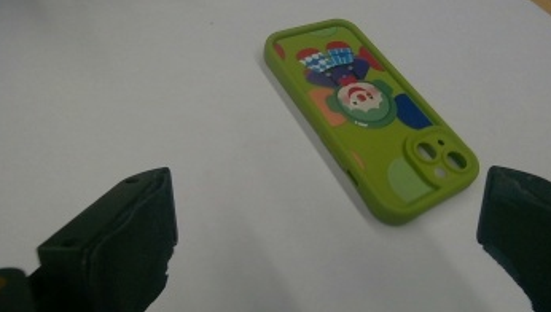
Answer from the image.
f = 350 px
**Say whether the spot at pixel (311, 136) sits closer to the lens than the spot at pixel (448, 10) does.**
yes

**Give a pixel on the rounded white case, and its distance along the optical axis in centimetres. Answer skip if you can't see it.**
skip

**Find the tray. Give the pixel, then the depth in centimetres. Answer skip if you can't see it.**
skip

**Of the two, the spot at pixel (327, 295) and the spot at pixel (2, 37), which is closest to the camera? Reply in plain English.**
It looks like the spot at pixel (327, 295) is nearer.

